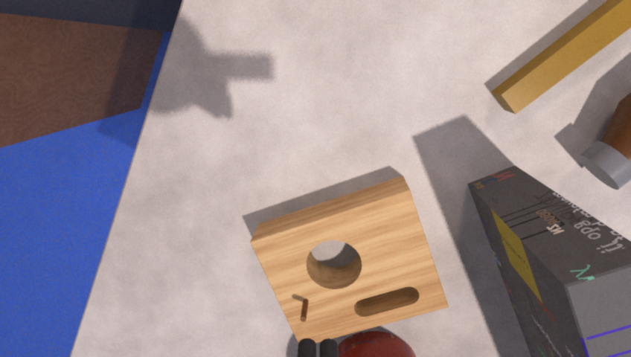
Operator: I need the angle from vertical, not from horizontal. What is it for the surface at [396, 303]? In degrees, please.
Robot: 0
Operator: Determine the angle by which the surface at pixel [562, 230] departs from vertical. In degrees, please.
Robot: 0
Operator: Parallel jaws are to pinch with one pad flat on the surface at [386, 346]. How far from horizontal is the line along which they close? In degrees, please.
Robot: 5
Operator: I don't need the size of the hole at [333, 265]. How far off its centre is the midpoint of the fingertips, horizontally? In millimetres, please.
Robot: 57
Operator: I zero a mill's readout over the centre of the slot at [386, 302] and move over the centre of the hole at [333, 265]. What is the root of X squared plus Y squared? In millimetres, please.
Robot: 48
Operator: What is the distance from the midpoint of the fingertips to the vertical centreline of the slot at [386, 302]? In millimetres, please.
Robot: 95
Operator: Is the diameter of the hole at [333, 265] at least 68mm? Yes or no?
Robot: no
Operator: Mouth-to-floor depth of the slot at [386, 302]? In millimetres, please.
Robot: 21
